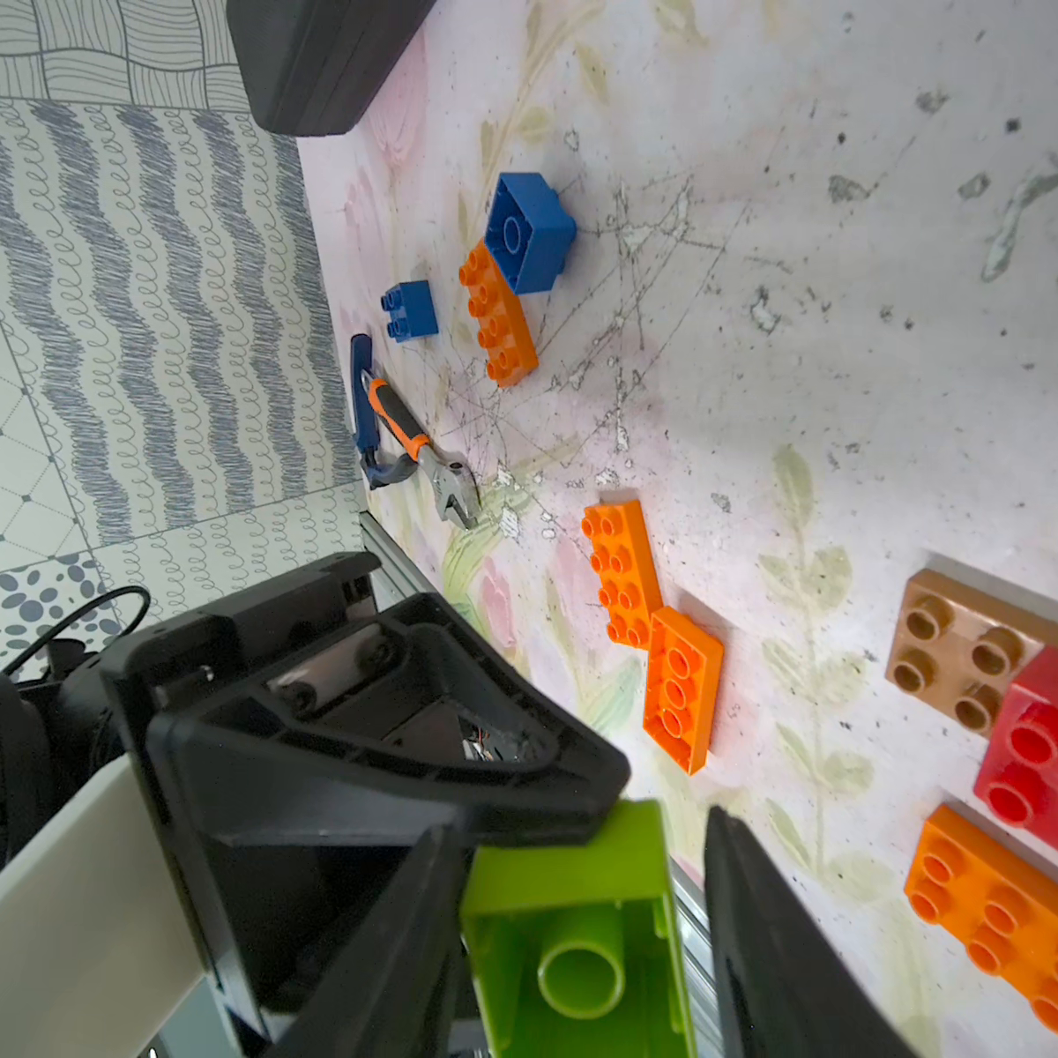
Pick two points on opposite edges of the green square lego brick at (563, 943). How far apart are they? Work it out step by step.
Real size ≈ 3.1 cm
Edge pixels: (470, 958), (674, 927)
Apparent size = √((674 - 470)² + (958 - 927)²) = 206 px
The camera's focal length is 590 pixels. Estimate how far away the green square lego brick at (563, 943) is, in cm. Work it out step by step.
Distance from the camera = focal length · real size / apparent size = 590 · 3.1 / 206 = 8.9 cm
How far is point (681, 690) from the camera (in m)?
0.246
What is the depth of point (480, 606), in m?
0.460
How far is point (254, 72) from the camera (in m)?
0.341
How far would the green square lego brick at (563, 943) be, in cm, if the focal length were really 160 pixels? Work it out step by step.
Distance from the camera = focal length · real size / apparent size = 160 · 3.1 / 206 = 2.4 cm
